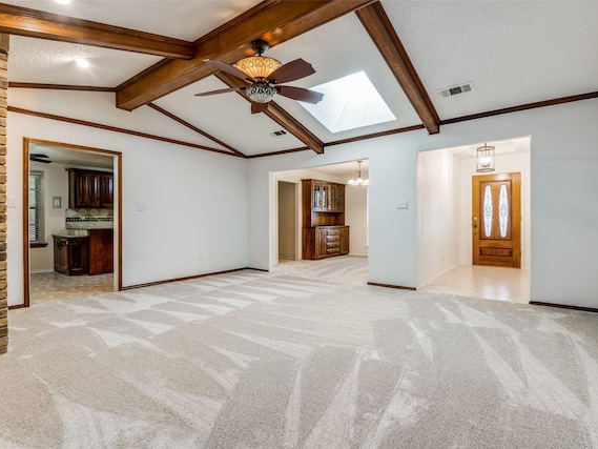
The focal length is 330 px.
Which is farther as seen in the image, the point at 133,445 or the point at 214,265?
the point at 214,265

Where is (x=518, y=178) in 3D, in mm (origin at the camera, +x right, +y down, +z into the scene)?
(4914, -1036, 7130)

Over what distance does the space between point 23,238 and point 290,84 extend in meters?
3.87

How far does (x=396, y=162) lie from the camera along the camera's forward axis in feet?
16.6

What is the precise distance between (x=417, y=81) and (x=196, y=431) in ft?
12.7

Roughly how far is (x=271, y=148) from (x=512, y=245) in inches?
227

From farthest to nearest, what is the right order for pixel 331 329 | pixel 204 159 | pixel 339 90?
pixel 204 159 → pixel 339 90 → pixel 331 329

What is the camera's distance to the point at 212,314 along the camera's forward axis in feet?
12.4

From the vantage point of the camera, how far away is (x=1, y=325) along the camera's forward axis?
2771 millimetres

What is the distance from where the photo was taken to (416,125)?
477 centimetres

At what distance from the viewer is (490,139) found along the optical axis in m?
4.29

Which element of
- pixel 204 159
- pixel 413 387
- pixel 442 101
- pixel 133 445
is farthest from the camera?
pixel 204 159

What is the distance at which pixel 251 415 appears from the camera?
1.84 m

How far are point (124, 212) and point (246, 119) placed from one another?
7.88 feet

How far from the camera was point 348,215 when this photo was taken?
1035 cm

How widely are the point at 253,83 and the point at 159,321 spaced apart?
265cm

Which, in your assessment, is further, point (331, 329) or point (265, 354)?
point (331, 329)

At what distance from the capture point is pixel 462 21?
2.86 m

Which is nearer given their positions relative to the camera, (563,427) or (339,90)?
(563,427)

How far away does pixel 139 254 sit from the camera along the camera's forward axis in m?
5.30

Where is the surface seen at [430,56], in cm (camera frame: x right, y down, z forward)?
(136, -174, 334)

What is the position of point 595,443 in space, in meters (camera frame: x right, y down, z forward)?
(1.47, 1.08, 1.56)

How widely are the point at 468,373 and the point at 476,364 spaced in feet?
0.65
